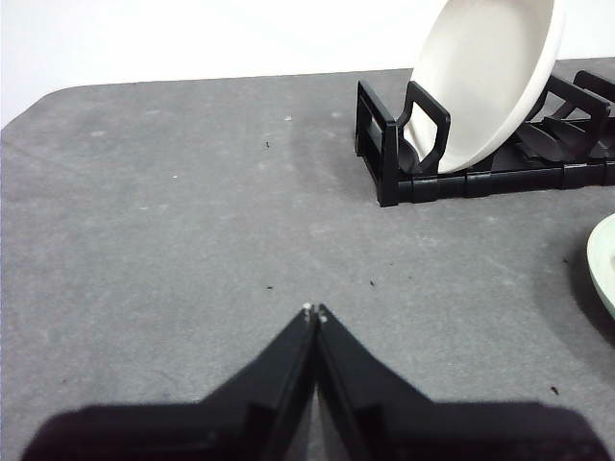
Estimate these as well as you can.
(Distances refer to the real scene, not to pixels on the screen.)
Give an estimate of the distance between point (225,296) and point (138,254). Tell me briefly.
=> It comes to 3.4 inches.
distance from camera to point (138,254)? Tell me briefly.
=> I'd say 13.1 inches.
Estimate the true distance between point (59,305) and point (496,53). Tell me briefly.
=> roughly 15.2 inches
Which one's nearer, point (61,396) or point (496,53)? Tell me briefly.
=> I'd say point (61,396).
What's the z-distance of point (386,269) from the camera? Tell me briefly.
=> About 12.3 inches.
